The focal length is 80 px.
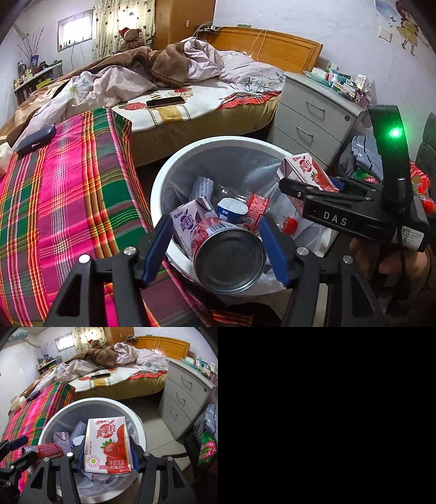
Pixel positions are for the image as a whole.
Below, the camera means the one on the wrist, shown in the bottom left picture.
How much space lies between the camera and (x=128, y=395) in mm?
613

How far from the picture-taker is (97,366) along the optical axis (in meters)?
0.719

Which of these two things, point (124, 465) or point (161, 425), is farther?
point (161, 425)

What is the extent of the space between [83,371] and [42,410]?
591 mm

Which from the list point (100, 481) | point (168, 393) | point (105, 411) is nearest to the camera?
point (100, 481)

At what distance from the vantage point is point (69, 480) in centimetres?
4.4

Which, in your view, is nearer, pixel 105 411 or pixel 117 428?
pixel 117 428

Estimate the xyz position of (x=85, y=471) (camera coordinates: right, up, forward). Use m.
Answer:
(-0.023, -0.057, 0.073)

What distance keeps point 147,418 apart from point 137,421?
0.707m

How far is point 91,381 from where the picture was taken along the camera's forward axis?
57.1 centimetres

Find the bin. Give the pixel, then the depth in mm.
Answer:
[95,401], 219 mm

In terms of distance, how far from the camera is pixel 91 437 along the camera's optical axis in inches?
3.86

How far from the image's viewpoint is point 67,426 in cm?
23.6

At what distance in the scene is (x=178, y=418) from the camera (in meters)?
0.484

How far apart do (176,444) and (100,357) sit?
42.61 inches

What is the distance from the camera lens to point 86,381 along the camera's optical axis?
0.581 meters

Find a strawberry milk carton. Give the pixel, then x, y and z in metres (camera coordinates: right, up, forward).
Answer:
(109, 446), at (0.003, -0.033, 0.089)

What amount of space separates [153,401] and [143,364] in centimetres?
46.1

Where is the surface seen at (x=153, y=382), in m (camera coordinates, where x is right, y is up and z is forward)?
(0.371, 0.270, 0.547)
